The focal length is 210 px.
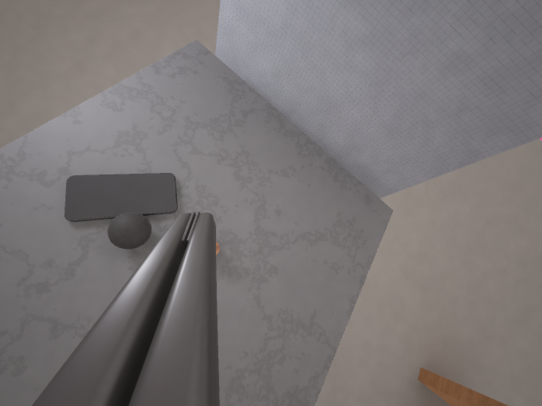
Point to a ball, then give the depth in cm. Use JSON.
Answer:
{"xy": [129, 231], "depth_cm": 29.9}

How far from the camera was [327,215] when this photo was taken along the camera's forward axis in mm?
486

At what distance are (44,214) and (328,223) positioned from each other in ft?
1.656

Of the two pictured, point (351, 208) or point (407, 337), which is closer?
point (351, 208)

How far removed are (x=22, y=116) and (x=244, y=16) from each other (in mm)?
1400

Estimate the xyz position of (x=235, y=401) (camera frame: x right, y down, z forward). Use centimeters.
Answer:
(-5.6, 31.3, 32.9)

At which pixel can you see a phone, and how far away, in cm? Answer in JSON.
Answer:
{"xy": [119, 195], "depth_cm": 35.0}

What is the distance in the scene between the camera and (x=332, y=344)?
0.405 m

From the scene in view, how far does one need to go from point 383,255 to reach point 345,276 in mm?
1411

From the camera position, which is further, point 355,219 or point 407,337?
point 407,337

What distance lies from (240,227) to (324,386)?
136.9cm

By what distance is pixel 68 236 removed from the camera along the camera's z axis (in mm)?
319

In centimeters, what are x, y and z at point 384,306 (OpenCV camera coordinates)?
(82.1, 75.0, 151.5)

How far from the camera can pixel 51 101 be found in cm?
117.8

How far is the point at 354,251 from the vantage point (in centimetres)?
48.2

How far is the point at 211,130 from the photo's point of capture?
1.477 ft

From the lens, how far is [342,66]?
0.459 meters

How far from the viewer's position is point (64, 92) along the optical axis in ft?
3.986
